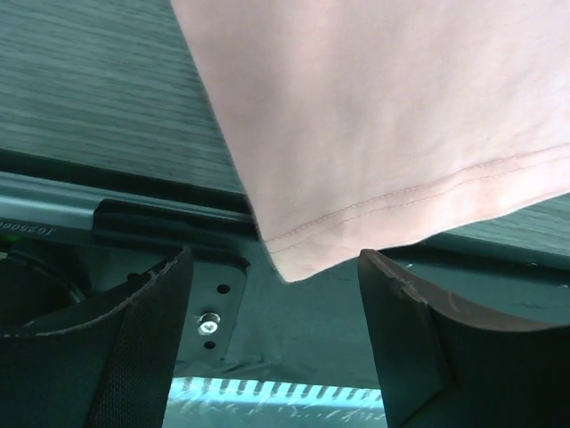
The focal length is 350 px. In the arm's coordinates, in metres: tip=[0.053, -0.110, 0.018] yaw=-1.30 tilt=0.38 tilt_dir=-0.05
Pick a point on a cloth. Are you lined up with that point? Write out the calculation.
Cloth: pixel (385, 124)
Going straight down, the gripper lands at: (274, 241)
Error right in the image ≈ 0.045 m
Error up in the image ≈ 0.053 m
Image right, in the arm's axes = (cos(yaw), sin(yaw)) = (cos(-1.30), sin(-1.30)) = (0.267, -0.964)
Image up, in the arm's axes = (-sin(yaw), cos(yaw)) = (0.964, 0.267)
Move = error right × image right + error up × image up = 0.045 × (0.267, -0.964) + 0.053 × (0.964, 0.267) = (0.063, -0.029) m
Goal = tip + move = (0.053, -0.110) + (0.063, -0.029) = (0.116, -0.139) m
Length of the move = √(0.063² + (-0.029)²) = 0.069 m
Lined up (within 0.02 m)? 0.069 ≥ 0.02, so no
